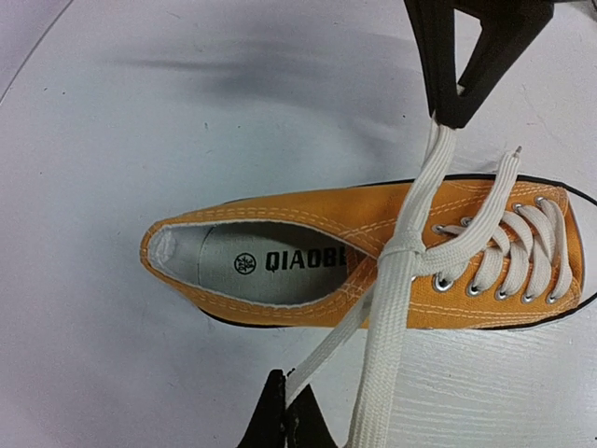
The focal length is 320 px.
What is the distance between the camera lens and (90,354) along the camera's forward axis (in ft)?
0.574

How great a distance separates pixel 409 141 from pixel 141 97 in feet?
0.677

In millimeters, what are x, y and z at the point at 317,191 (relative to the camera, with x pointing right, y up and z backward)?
(11, 11, -130)

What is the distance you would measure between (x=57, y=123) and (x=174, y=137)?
146mm

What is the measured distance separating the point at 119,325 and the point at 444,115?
0.218 meters

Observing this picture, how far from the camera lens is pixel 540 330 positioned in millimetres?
146

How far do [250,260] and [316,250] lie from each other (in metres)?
0.030

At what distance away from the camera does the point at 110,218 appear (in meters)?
0.200

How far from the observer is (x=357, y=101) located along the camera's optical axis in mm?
201

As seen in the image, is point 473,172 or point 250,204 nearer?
point 250,204

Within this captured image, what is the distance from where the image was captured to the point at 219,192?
0.194 m

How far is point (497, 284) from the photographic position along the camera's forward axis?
11.3 cm

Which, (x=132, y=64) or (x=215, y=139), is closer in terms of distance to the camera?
(x=215, y=139)

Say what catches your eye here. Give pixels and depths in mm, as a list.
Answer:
- simple knot (403, 250): 95 mm

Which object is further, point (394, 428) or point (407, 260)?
point (394, 428)

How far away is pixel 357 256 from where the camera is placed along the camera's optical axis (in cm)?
12.3

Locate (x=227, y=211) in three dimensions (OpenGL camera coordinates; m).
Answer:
(-0.026, 0.003, -0.127)

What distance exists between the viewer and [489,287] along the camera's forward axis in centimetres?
11.2
